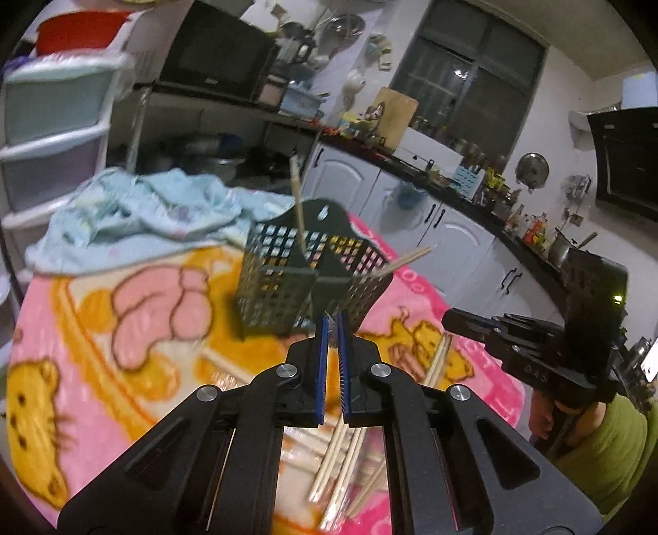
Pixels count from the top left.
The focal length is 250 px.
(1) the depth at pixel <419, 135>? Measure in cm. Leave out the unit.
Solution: 172.3
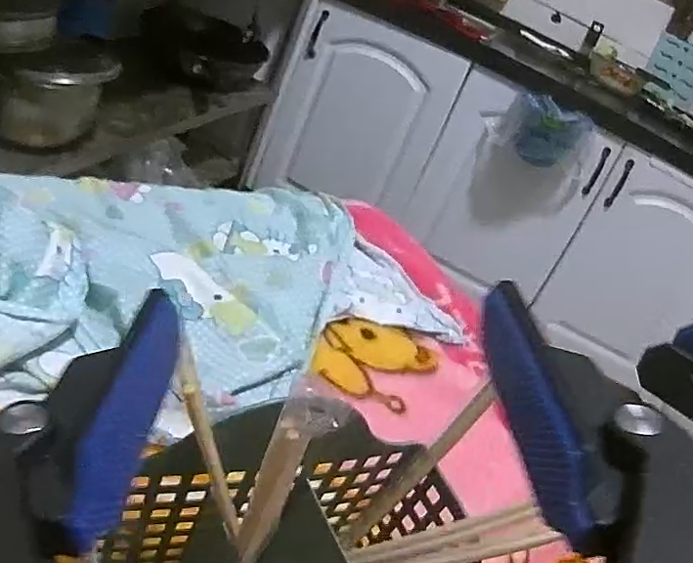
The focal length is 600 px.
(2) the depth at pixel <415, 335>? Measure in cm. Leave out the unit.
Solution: 59.9
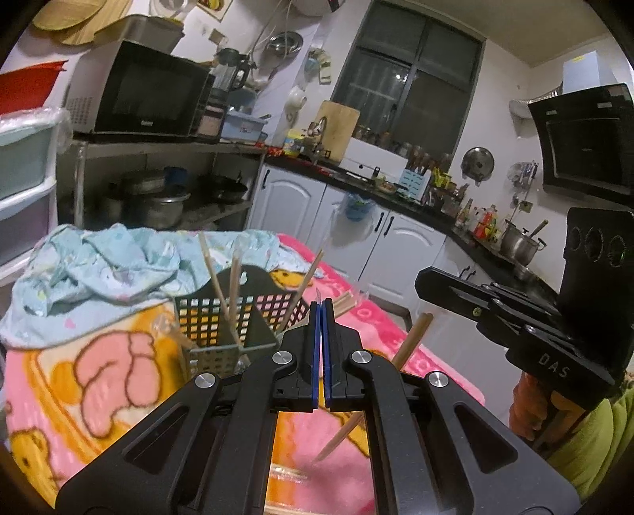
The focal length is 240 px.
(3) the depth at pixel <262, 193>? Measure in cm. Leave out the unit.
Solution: 152.4
